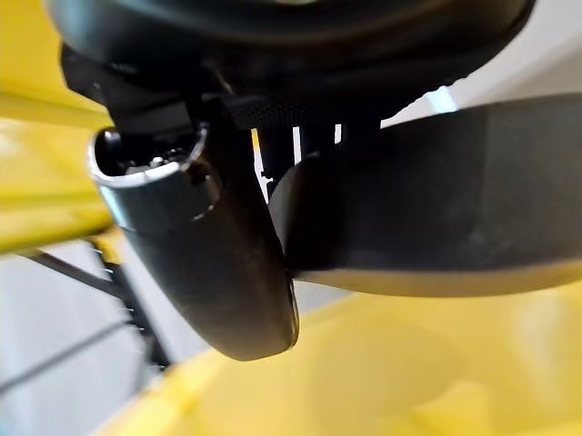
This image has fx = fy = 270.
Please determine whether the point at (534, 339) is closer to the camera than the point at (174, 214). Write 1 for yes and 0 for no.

0

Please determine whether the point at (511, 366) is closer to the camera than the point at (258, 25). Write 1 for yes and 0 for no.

0

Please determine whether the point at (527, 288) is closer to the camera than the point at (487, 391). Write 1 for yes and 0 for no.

1

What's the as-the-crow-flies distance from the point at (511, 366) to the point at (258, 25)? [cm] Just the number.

22.6

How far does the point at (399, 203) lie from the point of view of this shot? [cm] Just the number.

6.8

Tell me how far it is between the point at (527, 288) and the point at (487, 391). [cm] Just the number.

15.3

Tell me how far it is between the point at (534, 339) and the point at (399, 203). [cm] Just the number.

19.6

